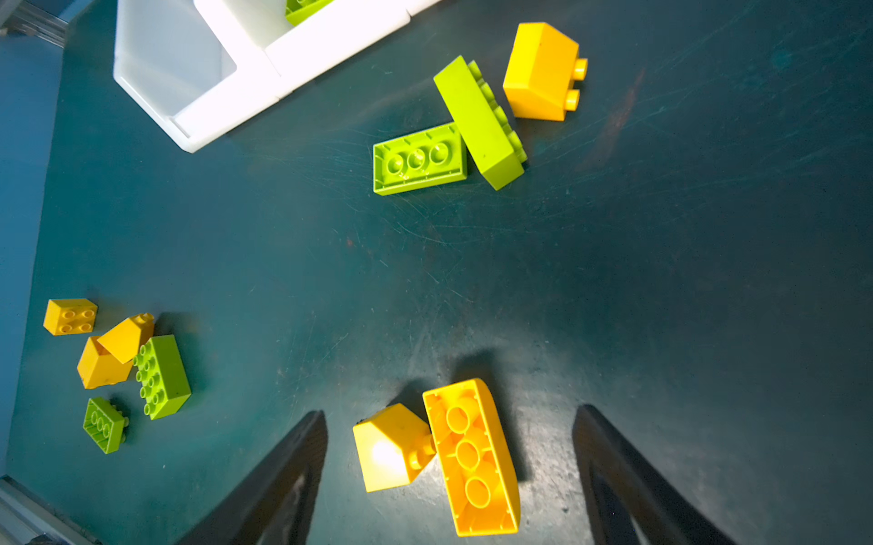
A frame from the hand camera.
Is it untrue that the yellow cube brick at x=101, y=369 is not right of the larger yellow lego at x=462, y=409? no
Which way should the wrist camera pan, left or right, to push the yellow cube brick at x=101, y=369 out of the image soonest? right
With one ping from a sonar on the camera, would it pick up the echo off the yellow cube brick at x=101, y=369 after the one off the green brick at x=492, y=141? yes
